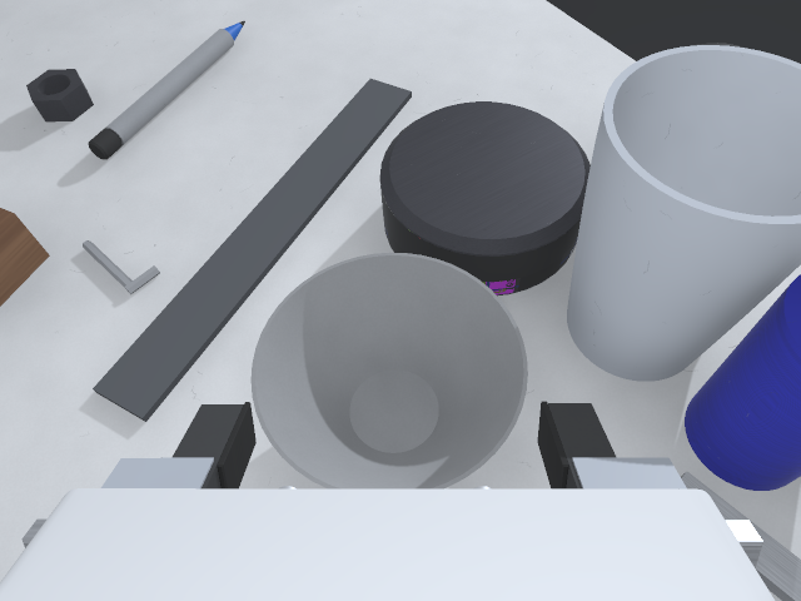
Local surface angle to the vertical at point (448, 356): 36 deg
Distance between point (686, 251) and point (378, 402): 12 cm
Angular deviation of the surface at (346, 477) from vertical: 33 deg
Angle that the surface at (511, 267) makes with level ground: 90 deg
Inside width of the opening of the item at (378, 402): 8 cm
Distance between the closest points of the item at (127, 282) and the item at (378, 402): 9 cm
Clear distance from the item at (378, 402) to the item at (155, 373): 5 cm
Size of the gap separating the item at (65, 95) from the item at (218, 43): 3 cm
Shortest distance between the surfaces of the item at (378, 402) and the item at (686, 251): 3 cm
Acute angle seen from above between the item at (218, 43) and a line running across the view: 62 deg
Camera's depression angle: 56 deg
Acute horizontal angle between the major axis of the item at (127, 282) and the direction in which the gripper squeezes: 42 deg
